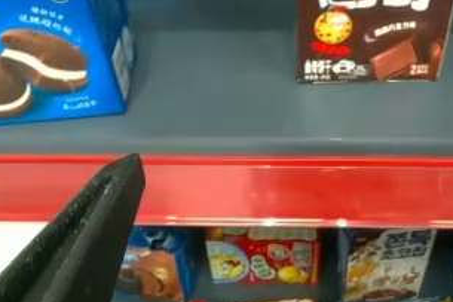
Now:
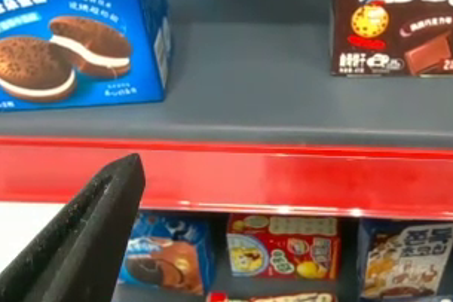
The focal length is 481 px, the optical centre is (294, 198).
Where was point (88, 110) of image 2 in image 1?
[46, 125]
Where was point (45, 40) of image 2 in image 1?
out of view
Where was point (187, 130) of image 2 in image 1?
[149, 143]
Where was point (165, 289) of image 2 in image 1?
[145, 298]
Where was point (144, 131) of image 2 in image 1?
[108, 145]
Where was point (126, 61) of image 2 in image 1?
[84, 74]
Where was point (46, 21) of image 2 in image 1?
out of view
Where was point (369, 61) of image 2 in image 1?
[334, 68]
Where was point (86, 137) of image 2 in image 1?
[45, 153]
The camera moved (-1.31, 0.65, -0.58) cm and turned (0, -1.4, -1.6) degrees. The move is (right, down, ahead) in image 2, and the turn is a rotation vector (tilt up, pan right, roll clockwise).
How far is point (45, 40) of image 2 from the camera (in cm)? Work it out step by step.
In image 1: out of view, so can't triangulate
Depth by eye ≈ 26.6 cm
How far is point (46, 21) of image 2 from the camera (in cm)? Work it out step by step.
In image 1: out of view, so can't triangulate
Depth by eye ≈ 25.8 cm
